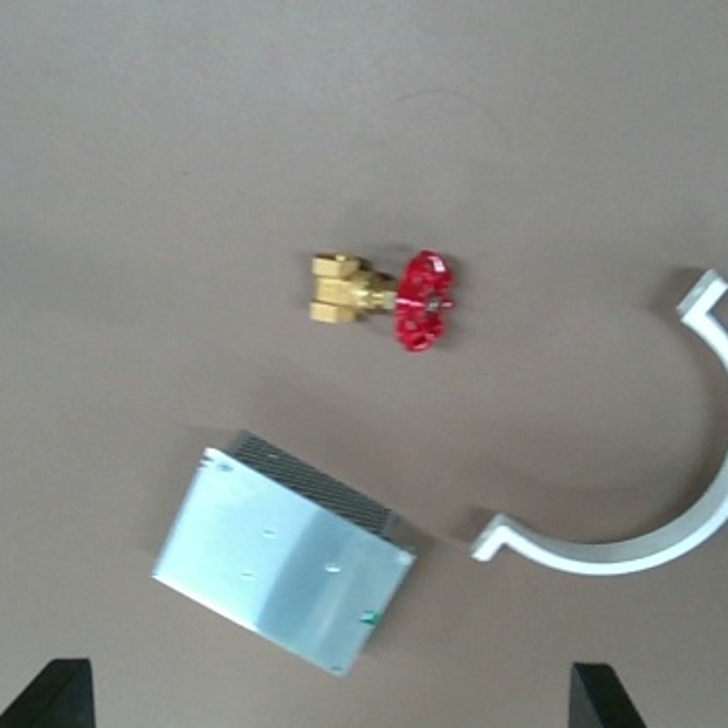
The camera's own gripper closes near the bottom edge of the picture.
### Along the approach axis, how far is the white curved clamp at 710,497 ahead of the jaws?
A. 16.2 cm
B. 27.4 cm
B

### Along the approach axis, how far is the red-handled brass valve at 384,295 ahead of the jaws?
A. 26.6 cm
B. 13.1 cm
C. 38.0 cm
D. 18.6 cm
A

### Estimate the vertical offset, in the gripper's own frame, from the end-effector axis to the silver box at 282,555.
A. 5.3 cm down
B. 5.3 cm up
A

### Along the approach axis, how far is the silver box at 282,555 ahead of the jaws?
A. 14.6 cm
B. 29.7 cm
B

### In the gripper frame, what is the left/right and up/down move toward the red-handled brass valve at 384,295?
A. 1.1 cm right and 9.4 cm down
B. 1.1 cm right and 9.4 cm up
B

